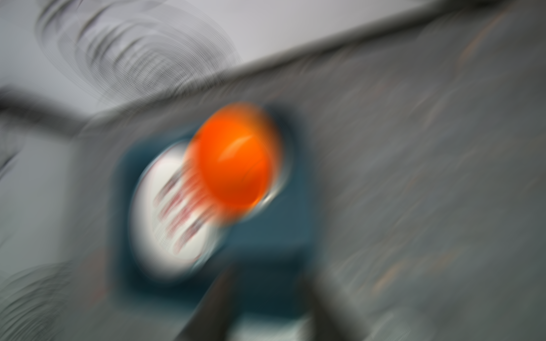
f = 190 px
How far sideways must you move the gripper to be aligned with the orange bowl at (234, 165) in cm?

4.0 left

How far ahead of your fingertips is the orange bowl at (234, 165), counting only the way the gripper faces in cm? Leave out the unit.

16.7

